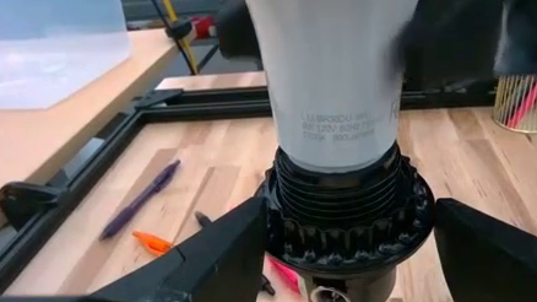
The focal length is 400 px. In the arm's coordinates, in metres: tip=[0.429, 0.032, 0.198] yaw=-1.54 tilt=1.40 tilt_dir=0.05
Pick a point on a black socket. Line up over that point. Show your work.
Black socket: at (347, 211)
Where the gripper would land: below the image
Offset right in the image ~ -0.002 m
Offset up in the image ~ -0.012 m (measured in the arm's xy plane; from this camera angle, the point appears above the landing spot)
Image right, in the arm's axes = (cos(yaw), sin(yaw)) = (cos(-1.54), sin(-1.54)) = (0.031, -1.000)
Image up, in the arm's axes = (-sin(yaw), cos(yaw)) = (1.000, 0.031)
Move = offset right * image right + offset up * image up = -0.002 * (0.031, -1.000) + (-0.012) * (1.000, 0.031) = (-0.012, 0.002) m
New position = tip + move = (0.429, 0.032) + (-0.012, 0.002) = (0.417, 0.034) m
Distance to move = sqrt((-0.012)**2 + 0.002**2) = 0.012 m
Lined up to begin with (within 0.02 m)? 0.012 < 0.02, so yes
